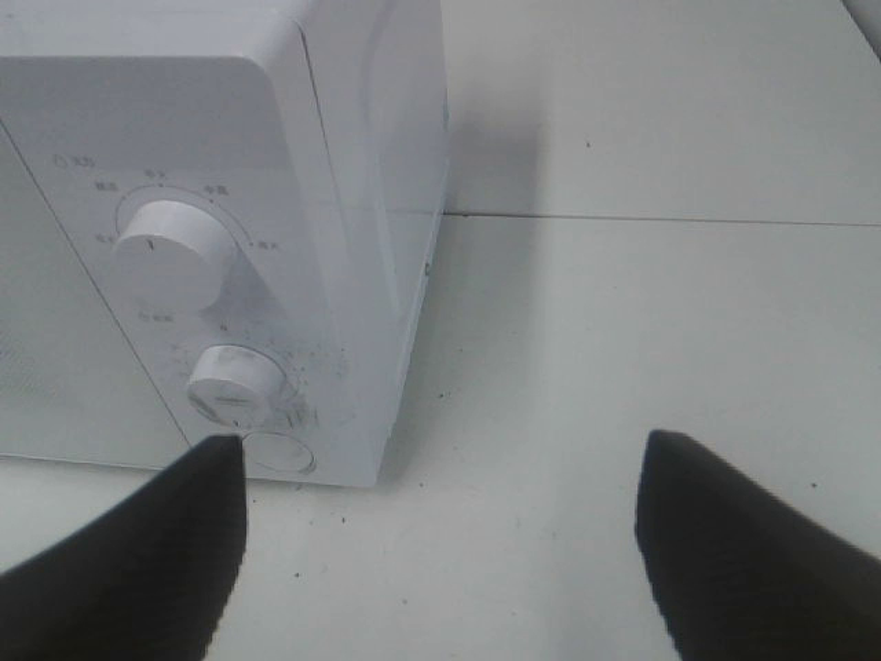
Would a camera move just long enough to touch the round button seen at x=280, y=453 be too short to touch the round white knob seen at x=175, y=254?
No
Assuming x increases rightward, does the microwave seen at x=225, y=165 have a smaller x-coordinate than the image's centre pixel?
Yes
Cropping slivers off the image's lower edge, which object is lost sooner, the round button seen at x=280, y=453 or the round white knob seen at x=175, y=254?
The round button
If someone wrongly assumed the round white knob seen at x=175, y=254 and the round button seen at x=280, y=453 were equally far from the camera, would they underestimate or overestimate how big the round white knob seen at x=175, y=254 is compared with the round button seen at x=280, y=453?
Overestimate
If the gripper moved sideways into the round button seen at x=280, y=453, which side of the gripper, right or left, would lead into the contact, as the camera sees it?
Left
